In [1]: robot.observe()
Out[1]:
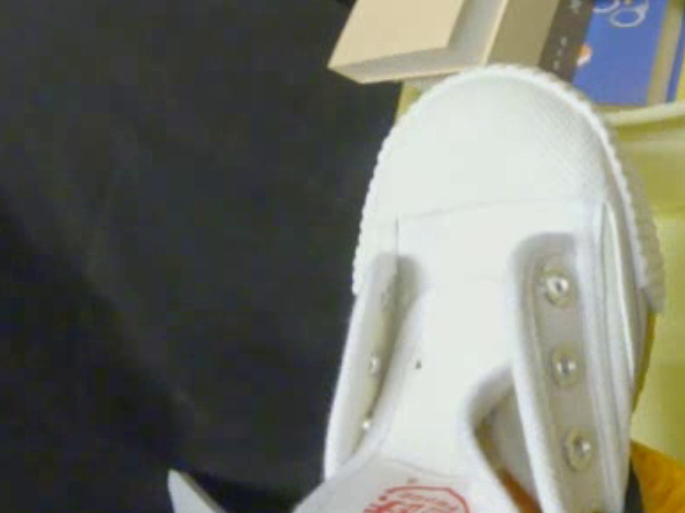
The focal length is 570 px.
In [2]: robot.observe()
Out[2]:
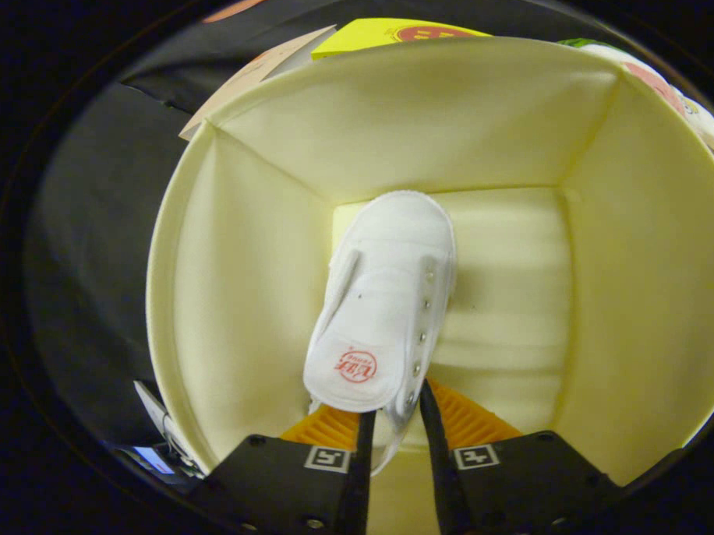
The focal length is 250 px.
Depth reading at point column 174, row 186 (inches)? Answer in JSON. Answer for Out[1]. {"result_in": 34.6}
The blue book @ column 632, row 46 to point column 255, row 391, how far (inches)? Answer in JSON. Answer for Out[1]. {"result_in": 35.3}
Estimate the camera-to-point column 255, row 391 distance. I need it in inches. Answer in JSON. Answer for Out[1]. {"result_in": 39.8}
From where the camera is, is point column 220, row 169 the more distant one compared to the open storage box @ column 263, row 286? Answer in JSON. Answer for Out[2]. {"result": false}
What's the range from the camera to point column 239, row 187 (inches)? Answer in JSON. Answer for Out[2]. {"result_in": 4.7}
